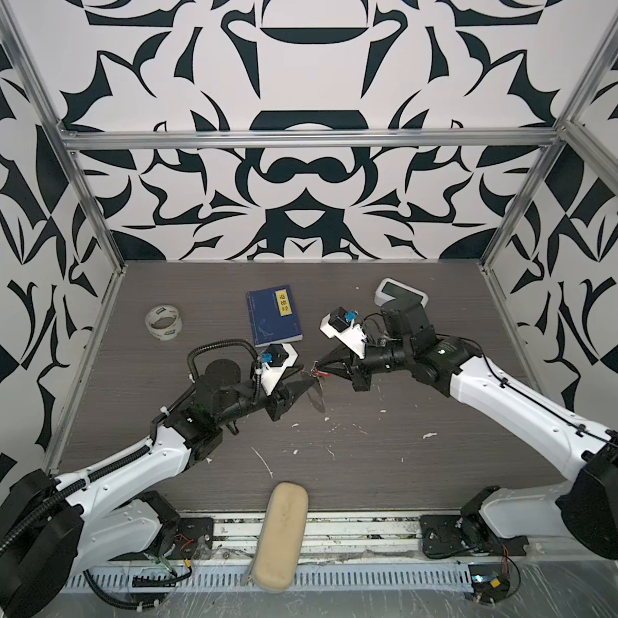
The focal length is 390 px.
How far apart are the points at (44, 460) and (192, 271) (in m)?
0.625
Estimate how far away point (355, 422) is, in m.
0.912
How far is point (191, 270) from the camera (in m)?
1.229
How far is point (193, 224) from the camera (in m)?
1.161
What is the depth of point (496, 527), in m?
0.630
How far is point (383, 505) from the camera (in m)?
0.799
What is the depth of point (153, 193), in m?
1.078
